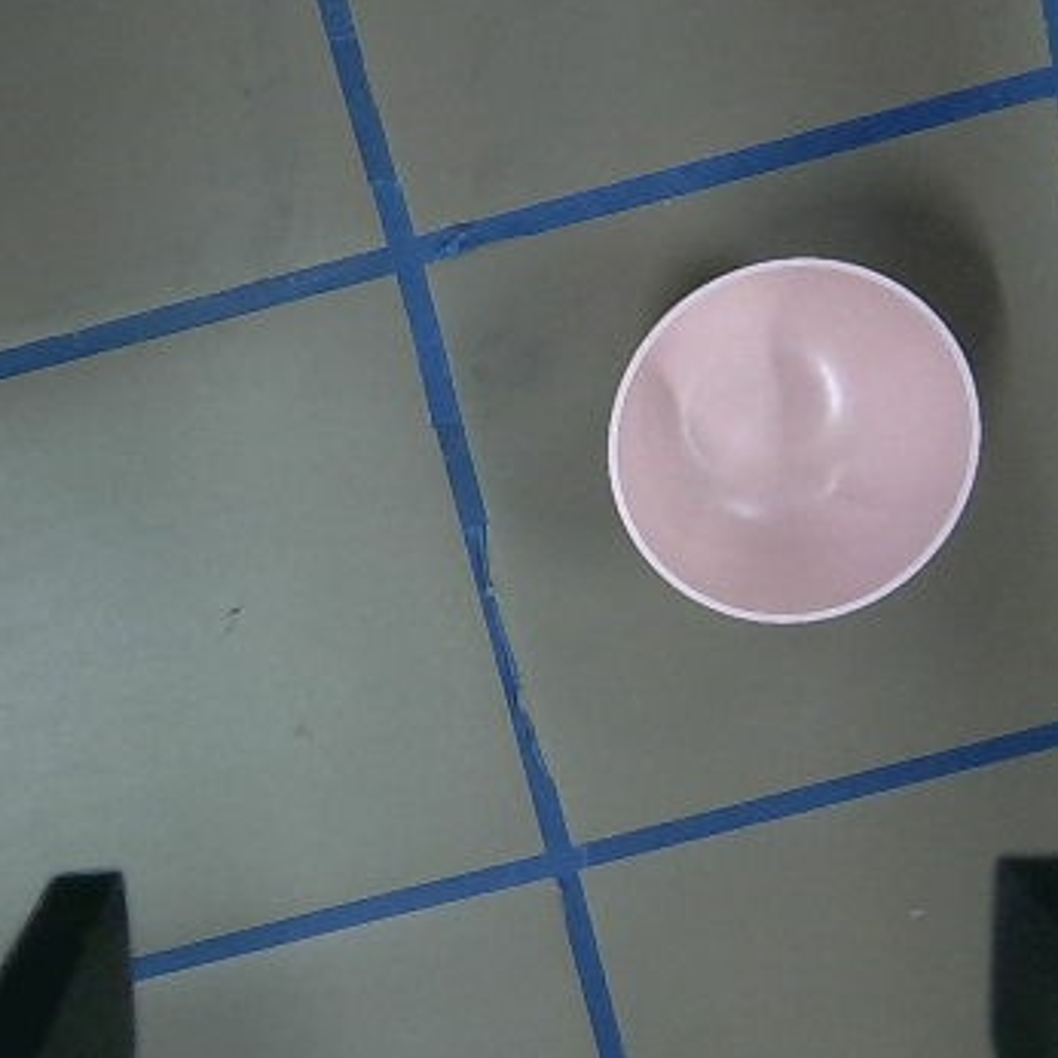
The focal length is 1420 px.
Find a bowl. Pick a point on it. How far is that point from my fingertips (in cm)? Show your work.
Where the fingertips would meet: at (552, 898), depth ≈ 16.0 cm
Bowl: at (796, 429), depth ≈ 50.7 cm
Forward = object depth − fingertip depth = 50.7 − 16.0 = 34.7 cm
Right of the fingertips ≈ 11.3 cm
Down from the fingertips ≈ -4.3 cm
Straight-line distance = √(forward² + right² + down²) = √(34.7² + 11.3² + (-4.3)²) = 36.7 cm
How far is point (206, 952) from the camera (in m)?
0.547
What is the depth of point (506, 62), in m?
0.484
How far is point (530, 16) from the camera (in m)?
0.481
